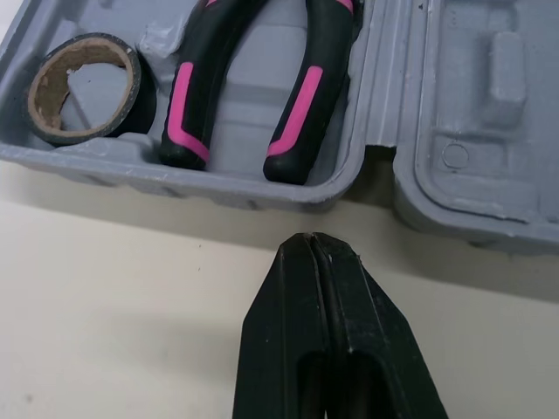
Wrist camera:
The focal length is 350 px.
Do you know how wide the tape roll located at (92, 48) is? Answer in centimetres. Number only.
4.0
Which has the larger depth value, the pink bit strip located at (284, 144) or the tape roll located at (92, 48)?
tape roll
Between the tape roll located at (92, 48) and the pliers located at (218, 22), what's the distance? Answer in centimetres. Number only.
4.4
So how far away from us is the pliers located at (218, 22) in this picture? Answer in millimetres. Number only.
109
